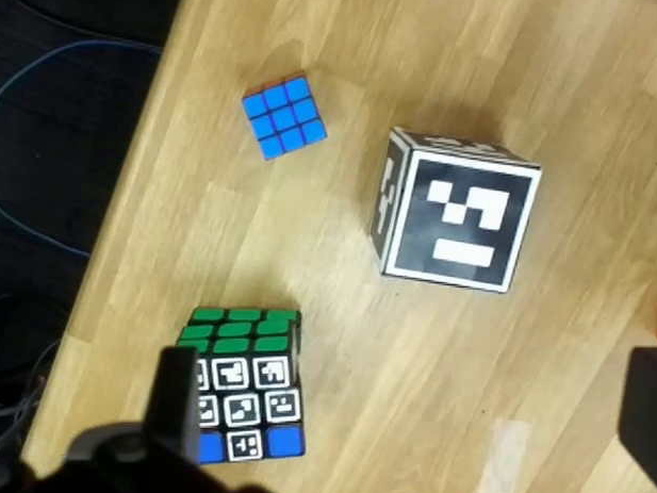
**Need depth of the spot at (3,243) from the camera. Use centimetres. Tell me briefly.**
Estimated at 111.4 centimetres.

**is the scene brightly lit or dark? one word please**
bright

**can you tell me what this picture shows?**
a wooden table seen from above with a small blue-faced puzzle cube, a black and white marker cube and a larger puzzle cube with marker stickers, plus dark gripper fingers at the edges.

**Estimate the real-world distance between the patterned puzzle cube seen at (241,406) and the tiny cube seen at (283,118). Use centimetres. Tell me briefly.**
They're about 12.9 centimetres apart.

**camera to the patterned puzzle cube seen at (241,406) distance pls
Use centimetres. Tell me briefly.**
Its depth is about 34.7 centimetres.

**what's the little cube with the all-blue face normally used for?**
solving as a puzzle

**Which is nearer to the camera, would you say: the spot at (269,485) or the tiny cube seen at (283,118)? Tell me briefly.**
The tiny cube seen at (283,118) is in front.

